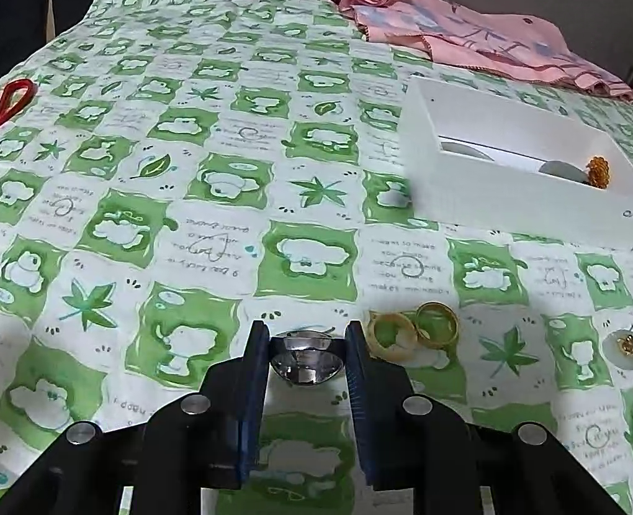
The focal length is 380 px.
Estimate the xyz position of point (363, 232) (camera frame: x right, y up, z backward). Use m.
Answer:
(0.024, 0.013, -0.194)

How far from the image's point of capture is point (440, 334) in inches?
6.31

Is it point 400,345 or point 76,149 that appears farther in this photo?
point 76,149

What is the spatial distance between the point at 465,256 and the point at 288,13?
405 mm

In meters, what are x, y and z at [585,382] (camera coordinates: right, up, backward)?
(0.133, -0.064, -0.147)

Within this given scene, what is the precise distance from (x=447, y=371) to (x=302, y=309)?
0.220 feet

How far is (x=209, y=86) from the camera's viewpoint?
278 millimetres

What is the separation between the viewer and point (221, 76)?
0.291 m

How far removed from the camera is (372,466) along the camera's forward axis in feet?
0.221

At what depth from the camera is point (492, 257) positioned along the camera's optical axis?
195 mm

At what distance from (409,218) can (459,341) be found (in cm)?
7.6

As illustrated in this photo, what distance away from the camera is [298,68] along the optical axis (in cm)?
31.6

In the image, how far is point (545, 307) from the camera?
0.577ft

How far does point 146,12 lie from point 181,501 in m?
0.578

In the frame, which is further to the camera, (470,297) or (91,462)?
(470,297)

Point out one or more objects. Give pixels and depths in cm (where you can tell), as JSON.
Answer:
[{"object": "white open box", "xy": [516, 164]}, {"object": "pink cloth", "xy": [481, 31], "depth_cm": 44.5}, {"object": "silver ring", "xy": [303, 361]}]

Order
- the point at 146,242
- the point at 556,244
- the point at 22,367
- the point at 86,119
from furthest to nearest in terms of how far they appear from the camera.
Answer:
the point at 86,119, the point at 556,244, the point at 146,242, the point at 22,367

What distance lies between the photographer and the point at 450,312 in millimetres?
167
